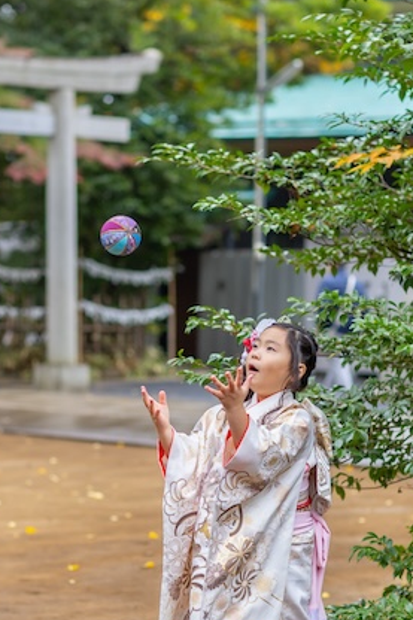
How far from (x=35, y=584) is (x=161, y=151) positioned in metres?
3.68

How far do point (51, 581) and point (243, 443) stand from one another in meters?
4.42

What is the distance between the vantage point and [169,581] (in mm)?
5307

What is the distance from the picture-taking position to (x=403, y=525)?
11.3m

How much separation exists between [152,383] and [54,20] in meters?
6.26

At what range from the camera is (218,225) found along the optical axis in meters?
29.3

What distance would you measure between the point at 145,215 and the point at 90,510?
14.6 metres

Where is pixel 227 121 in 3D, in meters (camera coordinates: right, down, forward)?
(0.35, -3.15, 27.85)

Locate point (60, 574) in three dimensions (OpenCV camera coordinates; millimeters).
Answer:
(-840, 1521, 9472)

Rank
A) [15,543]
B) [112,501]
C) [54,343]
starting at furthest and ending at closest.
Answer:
[54,343] → [112,501] → [15,543]

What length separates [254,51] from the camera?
29447mm

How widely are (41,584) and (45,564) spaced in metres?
0.66

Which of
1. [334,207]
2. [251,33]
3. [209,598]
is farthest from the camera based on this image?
[251,33]

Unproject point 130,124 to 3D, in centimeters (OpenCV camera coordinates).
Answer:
(-122, -298, 2675)

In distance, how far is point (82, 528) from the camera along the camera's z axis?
11.3 meters

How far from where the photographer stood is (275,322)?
216 inches

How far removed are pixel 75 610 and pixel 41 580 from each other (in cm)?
90

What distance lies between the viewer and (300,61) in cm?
2643

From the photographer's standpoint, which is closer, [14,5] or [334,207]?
[334,207]

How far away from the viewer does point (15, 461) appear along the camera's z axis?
49.9ft

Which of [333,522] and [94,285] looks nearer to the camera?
[333,522]

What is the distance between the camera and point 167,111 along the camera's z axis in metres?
27.0

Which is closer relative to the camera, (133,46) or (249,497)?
(249,497)
